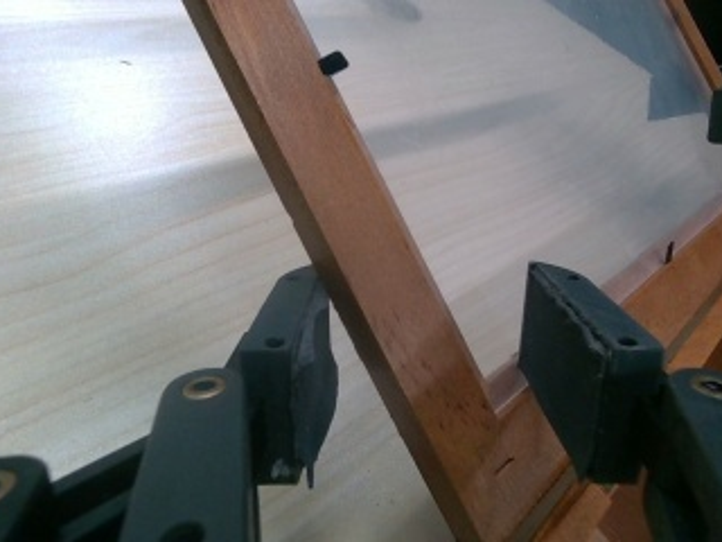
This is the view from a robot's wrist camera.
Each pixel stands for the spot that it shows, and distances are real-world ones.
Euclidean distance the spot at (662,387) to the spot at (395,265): 2 in
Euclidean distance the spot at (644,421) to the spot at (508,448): 1 in
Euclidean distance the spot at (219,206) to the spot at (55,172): 2 in
